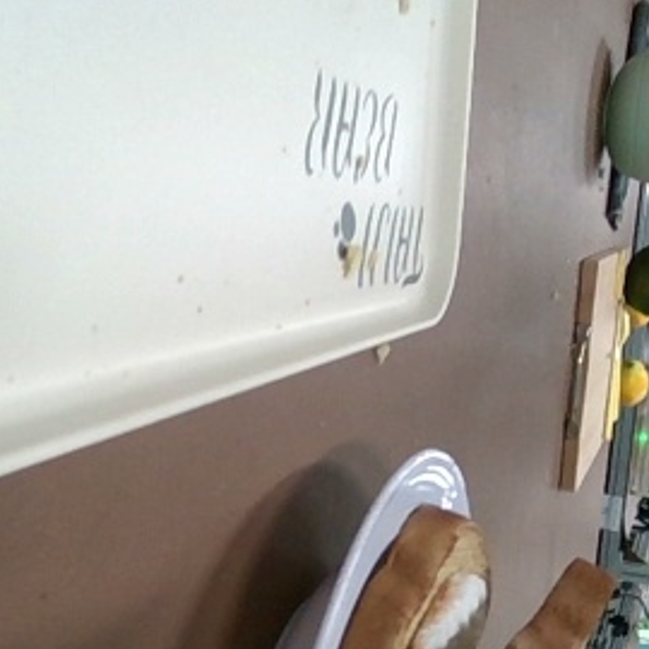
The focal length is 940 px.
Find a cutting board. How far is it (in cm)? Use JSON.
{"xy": [599, 280], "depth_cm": 93.5}
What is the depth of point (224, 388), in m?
0.232
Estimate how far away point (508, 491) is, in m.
0.680
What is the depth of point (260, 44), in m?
0.241
